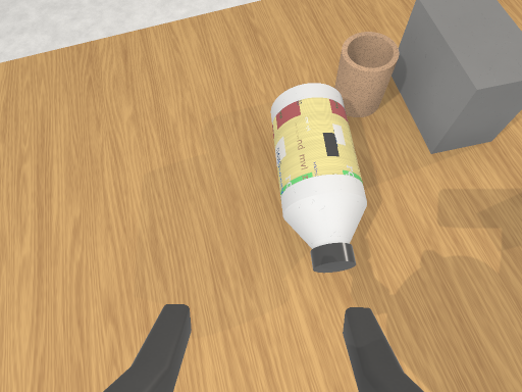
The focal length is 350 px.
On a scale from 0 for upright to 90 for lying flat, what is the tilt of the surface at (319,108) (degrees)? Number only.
82
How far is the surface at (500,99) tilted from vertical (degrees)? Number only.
0
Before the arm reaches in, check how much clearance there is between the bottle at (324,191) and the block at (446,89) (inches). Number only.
2.9
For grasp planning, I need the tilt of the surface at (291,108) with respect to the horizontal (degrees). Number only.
32
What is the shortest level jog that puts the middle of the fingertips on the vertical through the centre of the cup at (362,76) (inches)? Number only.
9.5
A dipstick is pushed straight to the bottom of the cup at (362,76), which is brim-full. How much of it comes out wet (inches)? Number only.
2.2
